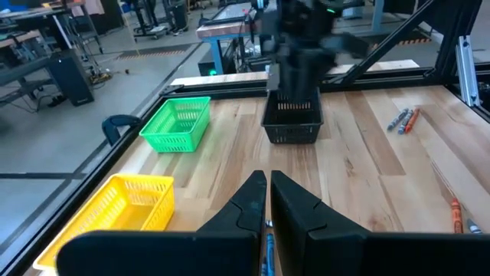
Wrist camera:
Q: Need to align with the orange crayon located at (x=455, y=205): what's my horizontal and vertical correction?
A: Right by 26.6 cm, then down by 13.8 cm.
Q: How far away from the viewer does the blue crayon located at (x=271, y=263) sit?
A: Around 29.9 cm.
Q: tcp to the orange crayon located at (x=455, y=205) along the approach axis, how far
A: Around 18.1 cm.
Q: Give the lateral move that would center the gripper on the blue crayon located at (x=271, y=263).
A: Right by 2.0 cm.
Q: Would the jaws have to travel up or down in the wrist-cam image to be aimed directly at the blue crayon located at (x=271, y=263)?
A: Down.
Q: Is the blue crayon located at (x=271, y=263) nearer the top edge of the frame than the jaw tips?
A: No.
